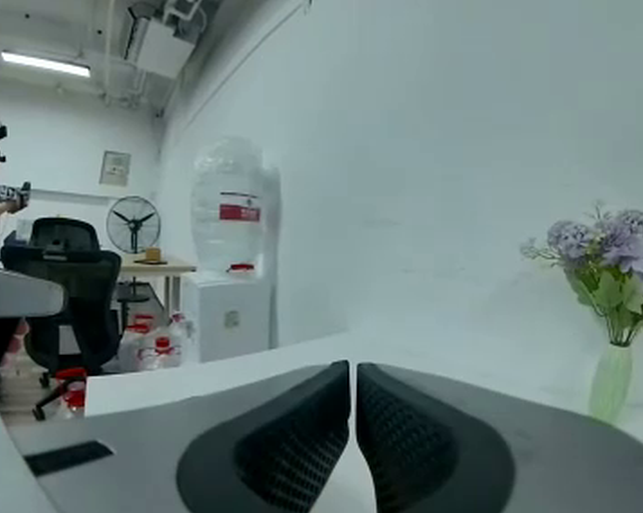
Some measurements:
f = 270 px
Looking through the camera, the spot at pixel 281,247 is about 103.9 centimetres away.
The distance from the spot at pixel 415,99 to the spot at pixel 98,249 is 133.6 centimetres.
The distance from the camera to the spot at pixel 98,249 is 103.0 centimetres.
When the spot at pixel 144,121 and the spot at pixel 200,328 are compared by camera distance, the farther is the spot at pixel 144,121.
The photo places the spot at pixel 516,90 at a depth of 40.0 centimetres.
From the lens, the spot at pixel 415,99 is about 58.4 centimetres away.
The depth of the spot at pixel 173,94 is 366.2 centimetres.
